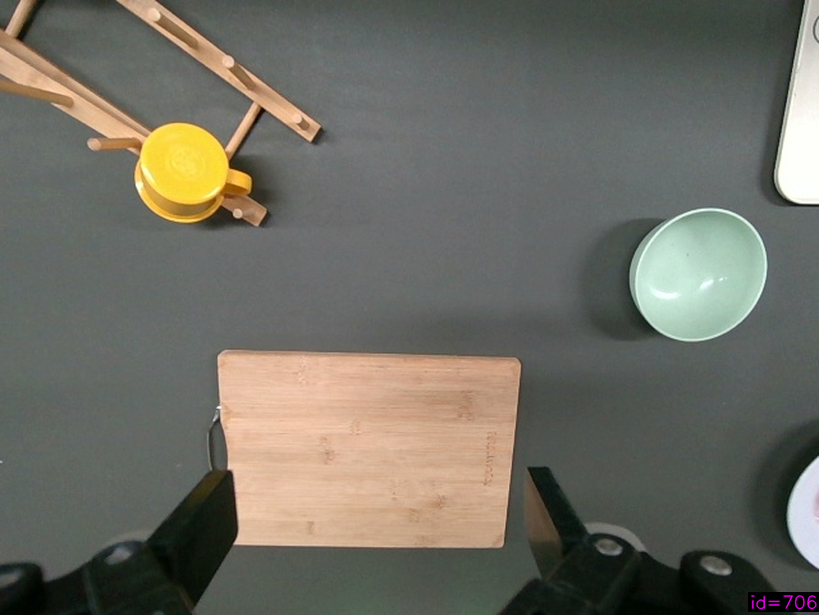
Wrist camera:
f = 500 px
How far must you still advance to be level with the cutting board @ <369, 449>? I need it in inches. about 15.5 inches
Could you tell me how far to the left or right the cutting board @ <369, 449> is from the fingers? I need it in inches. left by 1.6 inches
